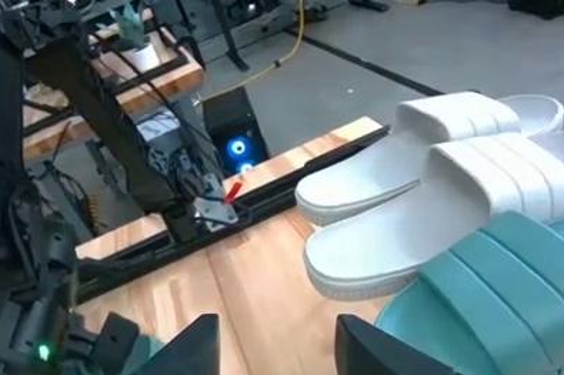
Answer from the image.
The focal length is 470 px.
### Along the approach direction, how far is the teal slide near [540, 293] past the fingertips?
0.13 m

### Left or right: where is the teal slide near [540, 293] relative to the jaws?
right

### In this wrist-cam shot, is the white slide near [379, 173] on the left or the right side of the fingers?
right

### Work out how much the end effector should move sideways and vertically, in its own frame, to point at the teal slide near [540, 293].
right 0.15 m; down 0.05 m

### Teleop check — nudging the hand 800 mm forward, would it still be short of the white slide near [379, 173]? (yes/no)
no

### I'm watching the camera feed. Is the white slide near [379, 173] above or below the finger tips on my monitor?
above

